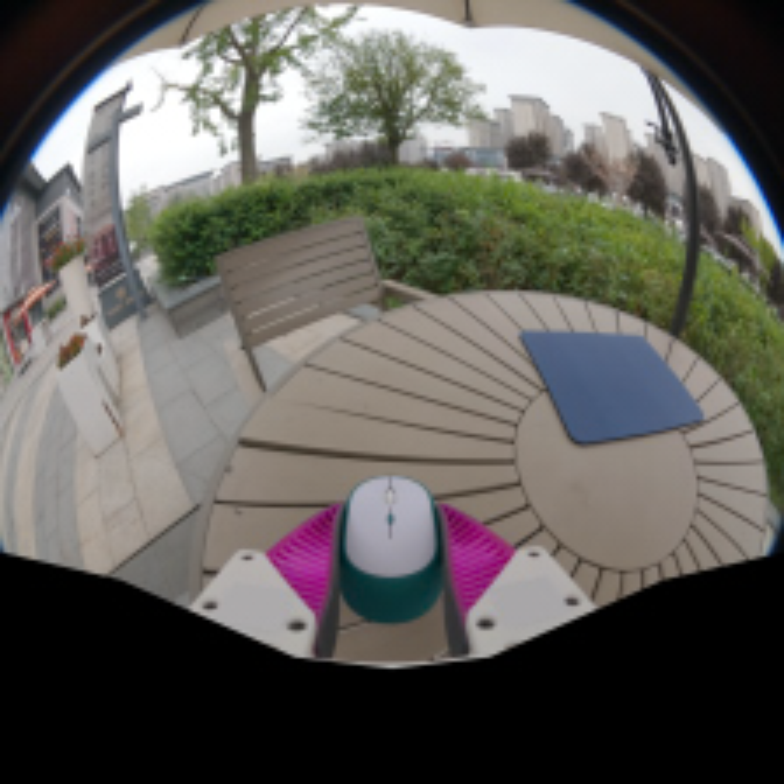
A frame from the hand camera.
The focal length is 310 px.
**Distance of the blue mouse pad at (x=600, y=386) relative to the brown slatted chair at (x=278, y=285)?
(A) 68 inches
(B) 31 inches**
(B)

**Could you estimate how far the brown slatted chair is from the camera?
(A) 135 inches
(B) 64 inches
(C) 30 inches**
(C)

